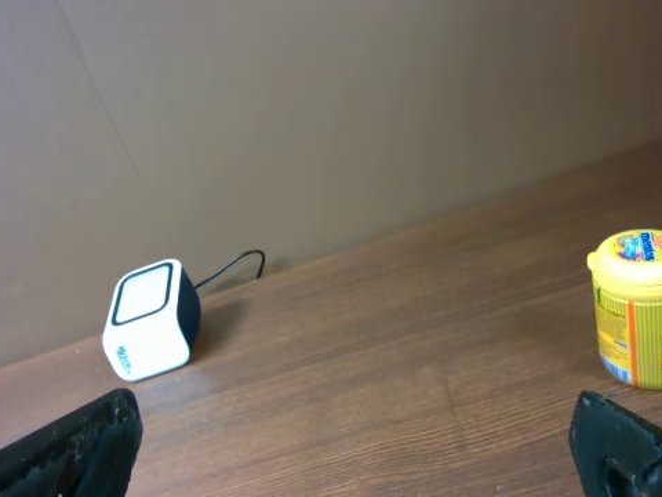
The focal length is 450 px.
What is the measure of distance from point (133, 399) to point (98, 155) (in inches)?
22.66

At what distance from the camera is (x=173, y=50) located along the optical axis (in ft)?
1.79

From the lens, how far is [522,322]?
0.38 meters

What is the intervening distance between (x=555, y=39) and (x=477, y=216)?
24.8cm

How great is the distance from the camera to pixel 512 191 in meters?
0.64

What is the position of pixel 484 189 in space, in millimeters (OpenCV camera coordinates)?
(224, -85, 638)

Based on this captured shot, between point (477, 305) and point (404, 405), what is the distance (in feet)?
0.43

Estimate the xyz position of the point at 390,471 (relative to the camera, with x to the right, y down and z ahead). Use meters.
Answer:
(0.041, 0.149, 0.298)

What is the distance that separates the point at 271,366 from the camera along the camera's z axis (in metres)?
0.45

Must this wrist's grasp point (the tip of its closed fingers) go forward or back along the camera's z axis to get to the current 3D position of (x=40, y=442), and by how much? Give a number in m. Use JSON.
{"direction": "back", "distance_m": 0.024}

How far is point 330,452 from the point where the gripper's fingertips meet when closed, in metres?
0.26

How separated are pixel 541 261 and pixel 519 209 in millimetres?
138

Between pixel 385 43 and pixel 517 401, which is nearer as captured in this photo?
pixel 517 401

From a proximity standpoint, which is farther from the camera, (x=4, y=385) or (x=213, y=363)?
(x=4, y=385)

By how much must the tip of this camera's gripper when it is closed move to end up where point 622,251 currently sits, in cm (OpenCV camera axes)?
(17.5, -3.2, 17.0)

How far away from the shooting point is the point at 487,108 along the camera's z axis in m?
0.59

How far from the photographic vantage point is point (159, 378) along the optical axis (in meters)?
0.51

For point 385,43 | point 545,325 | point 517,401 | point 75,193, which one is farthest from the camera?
point 75,193

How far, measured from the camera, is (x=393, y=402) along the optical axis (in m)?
0.35

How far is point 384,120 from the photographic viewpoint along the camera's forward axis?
59.1cm

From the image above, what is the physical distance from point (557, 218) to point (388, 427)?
33.3 cm

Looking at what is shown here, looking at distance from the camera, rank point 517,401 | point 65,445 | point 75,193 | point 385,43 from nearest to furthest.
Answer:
1. point 65,445
2. point 517,401
3. point 385,43
4. point 75,193

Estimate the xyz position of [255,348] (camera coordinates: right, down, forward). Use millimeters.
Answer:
(-81, 109, 493)

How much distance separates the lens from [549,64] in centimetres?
57.3

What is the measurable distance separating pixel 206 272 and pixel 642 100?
0.67 m

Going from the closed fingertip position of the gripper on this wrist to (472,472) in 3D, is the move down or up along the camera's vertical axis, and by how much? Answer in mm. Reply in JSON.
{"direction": "down", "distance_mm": 106}

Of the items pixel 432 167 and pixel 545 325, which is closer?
pixel 545 325
